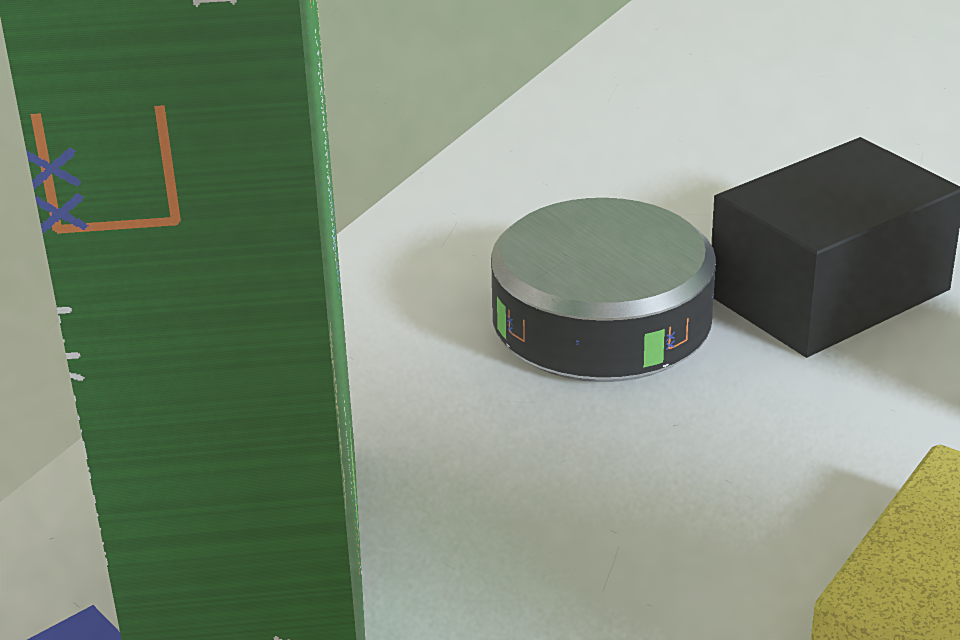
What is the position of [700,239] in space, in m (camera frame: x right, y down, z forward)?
(0.084, -0.031, 0.642)

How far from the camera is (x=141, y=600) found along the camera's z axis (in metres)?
0.367

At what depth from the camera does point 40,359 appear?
2.268 meters

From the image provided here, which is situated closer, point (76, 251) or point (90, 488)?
point (76, 251)

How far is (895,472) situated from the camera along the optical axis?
0.578 meters

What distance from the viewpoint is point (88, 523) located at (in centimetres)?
56.6

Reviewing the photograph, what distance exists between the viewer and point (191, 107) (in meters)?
0.304

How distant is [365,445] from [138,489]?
0.250m

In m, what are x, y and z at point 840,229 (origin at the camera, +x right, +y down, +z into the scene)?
(0.133, -0.033, 0.622)

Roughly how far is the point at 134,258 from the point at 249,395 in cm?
3.8

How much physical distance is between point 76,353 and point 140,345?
0.041 ft

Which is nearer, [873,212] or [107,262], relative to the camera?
[107,262]

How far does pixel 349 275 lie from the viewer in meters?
0.693

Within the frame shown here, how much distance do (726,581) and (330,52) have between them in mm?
2619

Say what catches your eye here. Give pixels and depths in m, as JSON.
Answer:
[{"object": "box", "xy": [834, 244], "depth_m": 0.614}]

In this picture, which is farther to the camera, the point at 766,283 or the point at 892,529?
the point at 766,283

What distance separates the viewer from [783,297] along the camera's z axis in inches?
24.95

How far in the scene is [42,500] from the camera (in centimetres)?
57.7
